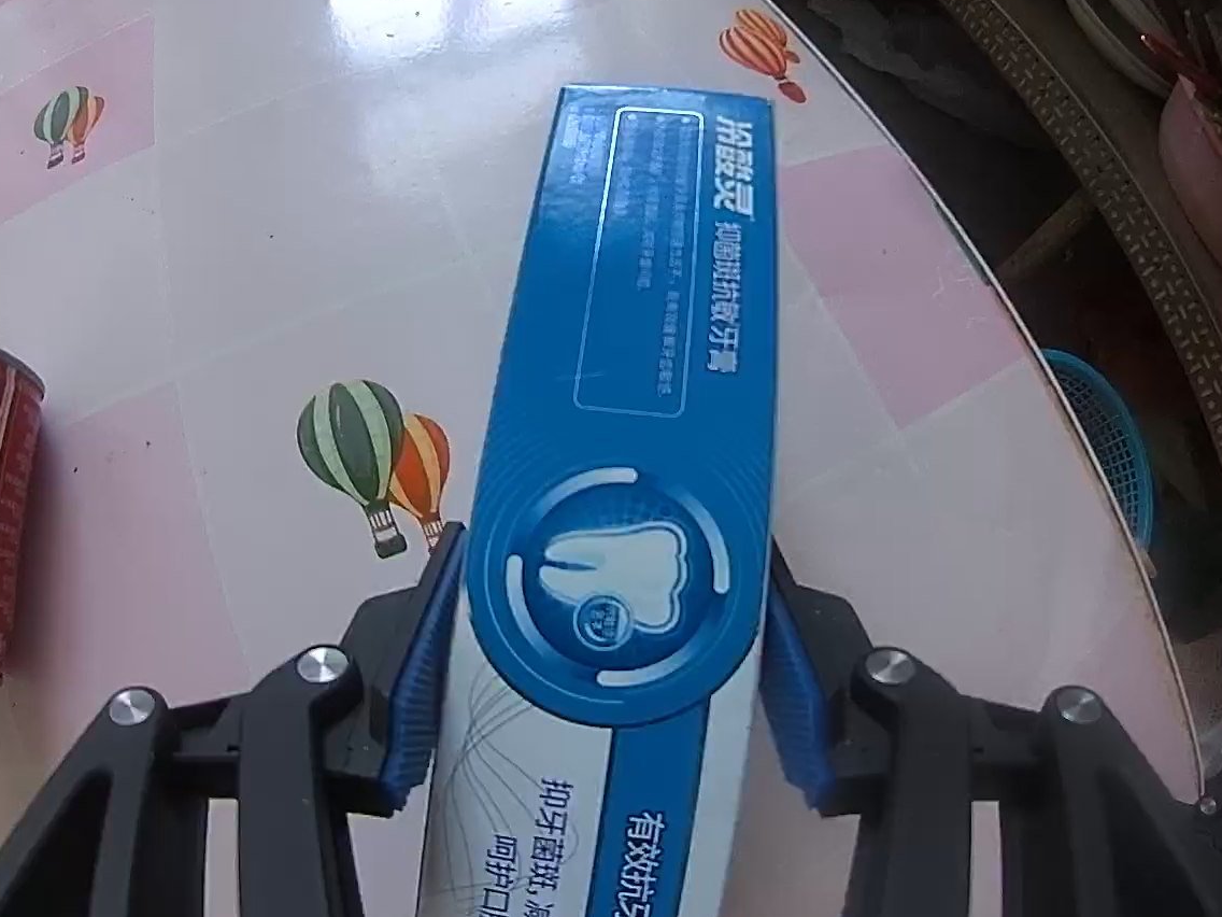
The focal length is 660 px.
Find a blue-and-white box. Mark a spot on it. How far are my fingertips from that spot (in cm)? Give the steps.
Where the fingertips would meet: at (594, 554), depth ≈ 13.1 cm
Blue-and-white box: at (615, 562), depth ≈ 9.4 cm
Ahead = object depth − fingertip depth = 9.4 − 13.1 = -3.7 cm
Right of the fingertips ≈ 0.3 cm
Down from the fingertips ≈ -0.9 cm
Distance = √(ahead² + right² + down²) = √((-3.7)² + 0.3² + (-0.9)²) = 3.8 cm
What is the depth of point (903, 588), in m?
0.167
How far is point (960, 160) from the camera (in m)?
0.882
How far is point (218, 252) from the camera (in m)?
0.182
